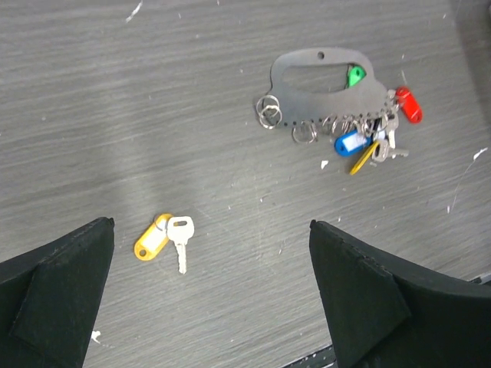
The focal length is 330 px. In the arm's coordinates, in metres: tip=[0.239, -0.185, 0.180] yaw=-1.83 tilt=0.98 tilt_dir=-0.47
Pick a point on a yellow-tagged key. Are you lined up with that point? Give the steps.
Yellow-tagged key: at (152, 241)
Where the gripper would land if it went straight down: (160, 217)
Error right in the picture: about -0.008 m
Error up in the picture: about -0.022 m
Picture right, in the arm's axes = (cos(yaw), sin(yaw)) = (cos(-1.83), sin(-1.83)) = (-0.256, -0.967)
Picture up, in the arm's axes = (-sin(yaw), cos(yaw)) = (0.967, -0.256)
Move = error right * picture right + error up * picture up = -0.008 * (-0.256, -0.967) + (-0.022) * (0.967, -0.256) = (-0.019, 0.013) m
Goal = tip + move = (0.239, -0.185) + (-0.019, 0.013) = (0.220, -0.172) m
Length of the move = sqrt((-0.019)^2 + 0.013^2) = 0.023 m
Lined up (within 0.02 m)? 0.023 >= 0.02, so no
